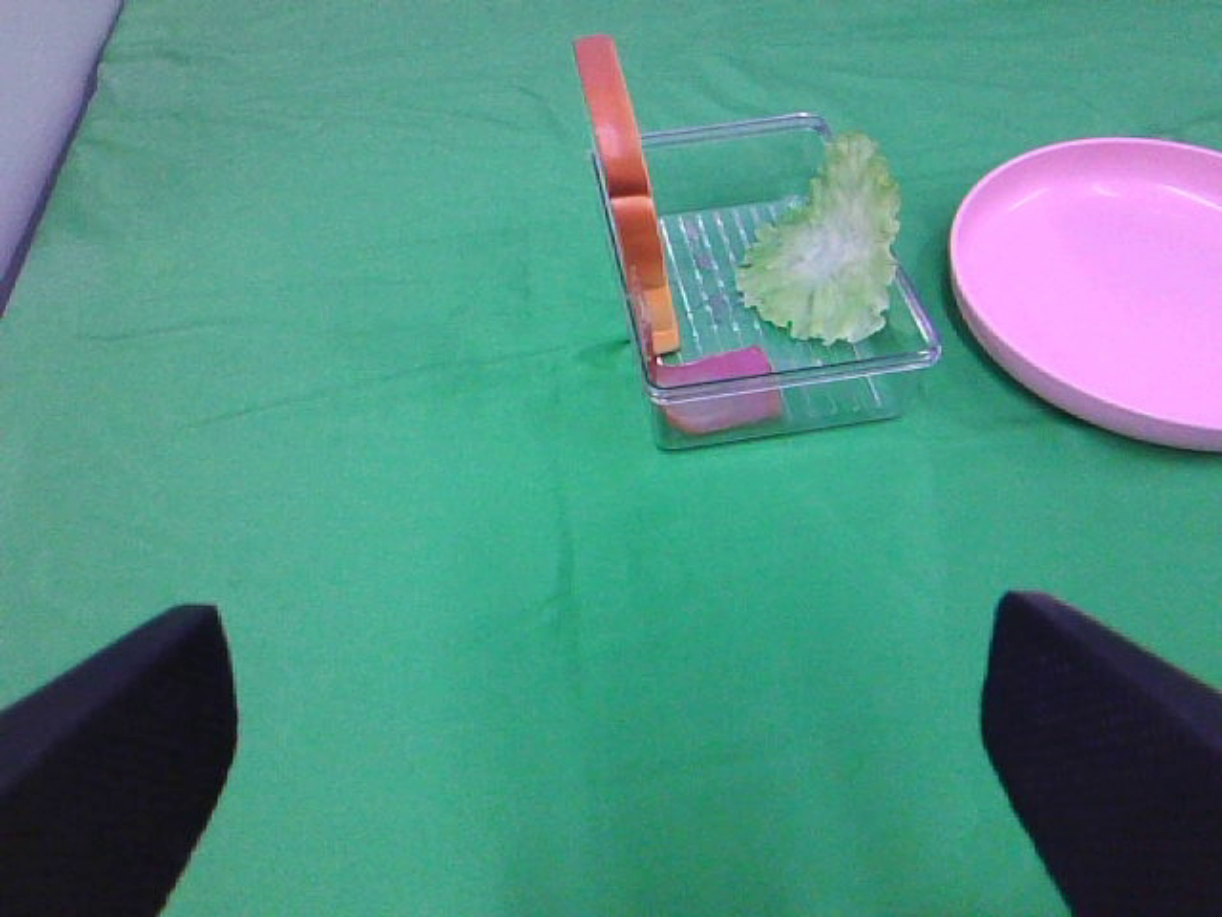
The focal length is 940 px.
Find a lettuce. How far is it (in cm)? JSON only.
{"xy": [816, 272], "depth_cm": 50.2}
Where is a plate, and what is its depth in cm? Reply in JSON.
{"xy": [1089, 239], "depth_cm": 51.6}
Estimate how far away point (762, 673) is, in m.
0.38
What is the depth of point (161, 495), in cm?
44.1
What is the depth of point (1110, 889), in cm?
9.7
